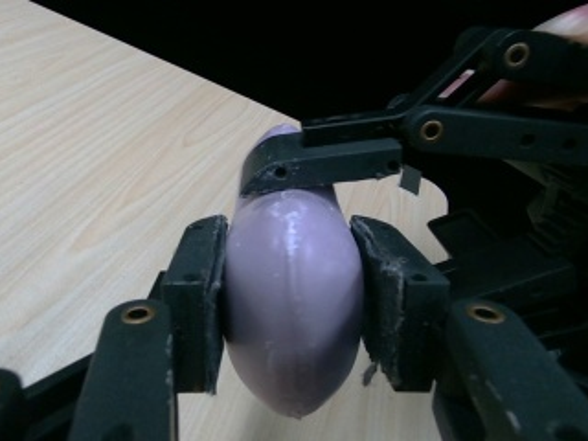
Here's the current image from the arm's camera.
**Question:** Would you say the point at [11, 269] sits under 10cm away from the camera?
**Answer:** no

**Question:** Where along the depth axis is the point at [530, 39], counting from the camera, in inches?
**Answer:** 3.3in

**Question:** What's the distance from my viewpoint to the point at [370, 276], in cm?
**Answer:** 8.6cm

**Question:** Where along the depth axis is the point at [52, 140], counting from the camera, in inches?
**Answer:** 12.0in

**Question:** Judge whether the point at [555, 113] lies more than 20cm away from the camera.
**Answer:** no

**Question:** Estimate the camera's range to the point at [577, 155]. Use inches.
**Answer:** 3.8in

